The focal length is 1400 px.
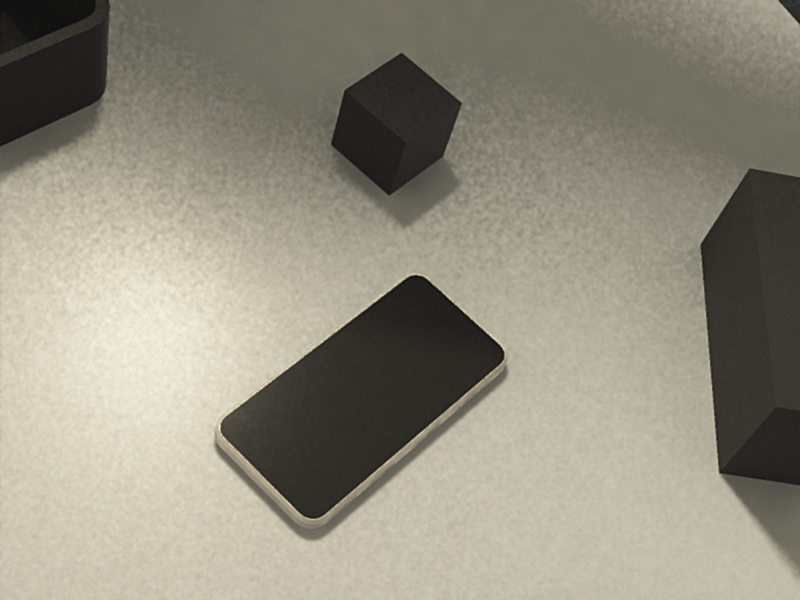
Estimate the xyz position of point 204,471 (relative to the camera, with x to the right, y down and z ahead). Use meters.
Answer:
(-0.091, 0.080, 0.653)

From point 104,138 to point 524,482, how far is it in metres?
0.287

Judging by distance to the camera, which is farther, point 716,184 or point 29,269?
point 716,184

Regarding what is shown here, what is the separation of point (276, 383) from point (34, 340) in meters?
0.118

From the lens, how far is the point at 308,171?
2.509 feet

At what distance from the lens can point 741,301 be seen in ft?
2.355

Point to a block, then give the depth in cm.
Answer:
(395, 123), 73.6 cm

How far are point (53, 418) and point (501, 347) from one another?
0.224 m

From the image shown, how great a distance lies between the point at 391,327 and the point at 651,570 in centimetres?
17.4

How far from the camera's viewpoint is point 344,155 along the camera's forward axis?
77.5 centimetres

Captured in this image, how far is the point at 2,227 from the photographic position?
27.75 inches

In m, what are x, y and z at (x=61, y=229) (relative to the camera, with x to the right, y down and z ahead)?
(-0.172, -0.036, 0.711)

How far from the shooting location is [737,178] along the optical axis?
827 mm

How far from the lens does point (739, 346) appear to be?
711 mm

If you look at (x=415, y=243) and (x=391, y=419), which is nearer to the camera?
(x=391, y=419)

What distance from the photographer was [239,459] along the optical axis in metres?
0.653

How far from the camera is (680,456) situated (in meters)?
0.711

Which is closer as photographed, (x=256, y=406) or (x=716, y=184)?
(x=256, y=406)
